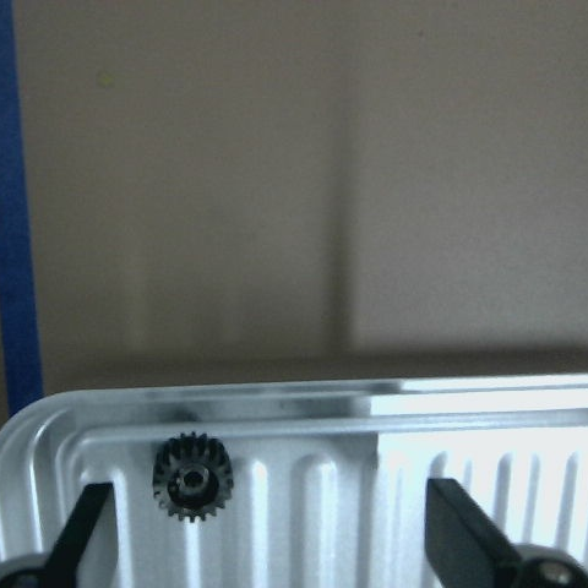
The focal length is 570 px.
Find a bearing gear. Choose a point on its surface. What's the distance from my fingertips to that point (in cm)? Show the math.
Where the fingertips would meet: at (267, 500), depth ~ 16.0 cm
Bearing gear: at (191, 474), depth ~ 15.1 cm
Forward = object depth - fingertip depth = 15.1 - 16.0 = -0.9 cm
Right of the fingertips ~ -2.1 cm
Down from the fingertips ~ -1.0 cm
Total distance = sqrt(forward**2 + right**2 + down**2) = sqrt((-0.9)**2 + (-2.1)**2 + (-1.0)**2) = 2.5 cm
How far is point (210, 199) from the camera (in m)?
0.148
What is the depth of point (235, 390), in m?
0.153
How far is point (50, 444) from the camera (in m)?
0.158
